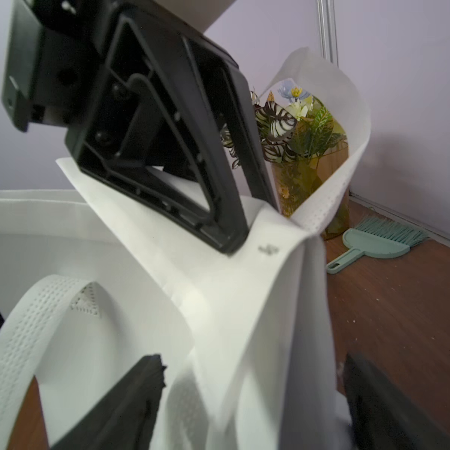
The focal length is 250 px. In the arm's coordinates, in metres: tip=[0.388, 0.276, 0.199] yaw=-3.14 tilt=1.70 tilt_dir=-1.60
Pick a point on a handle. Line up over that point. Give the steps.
Handle: at (354, 254)
Spot straight below the gripper: below the image
Gap right in the image ≈ 0.171 m
Gap up in the image ≈ 0.349 m
Image right, in the arm's axes = (cos(yaw), sin(yaw)) = (cos(-3.14), sin(-3.14)) = (-1.000, -0.002)
Image up, in the arm's axes = (-sin(yaw), cos(yaw)) = (0.002, -1.000)
Move = gap right × image right + gap up × image up = 0.171 × (-1.000, -0.002) + 0.349 × (0.002, -1.000) = (-0.170, -0.349) m
New position = tip + move = (0.388, 0.276) + (-0.170, -0.349) = (0.218, -0.073) m
Length of the move = √((-0.170)² + (-0.349)²) = 0.388 m
Lined up to begin with (within 0.02 m)? 0.388 ≥ 0.02, so no
